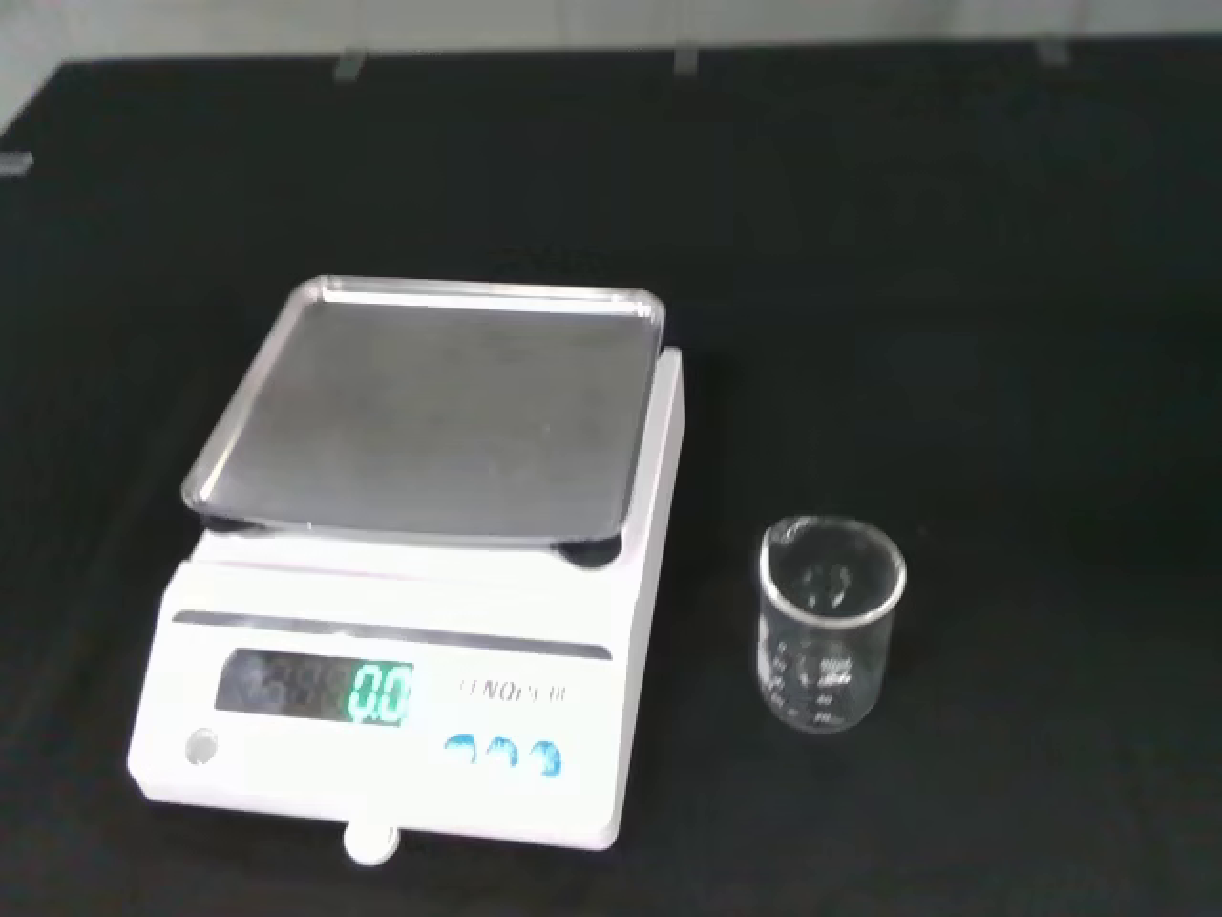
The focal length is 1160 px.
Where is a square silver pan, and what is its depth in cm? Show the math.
Position in the image: (428, 402)
Endpoints: (229, 402), (643, 420)
Size in the image = √((643 − 229)² + (420 − 402)²) = 414 px
True size ≈ 18.3 cm
Depth = focal length × true size / size in the image = 1160 × 18.3 / 414 = 51.3 cm
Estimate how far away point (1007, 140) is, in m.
0.772
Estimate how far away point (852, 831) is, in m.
0.439
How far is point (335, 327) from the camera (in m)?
0.556
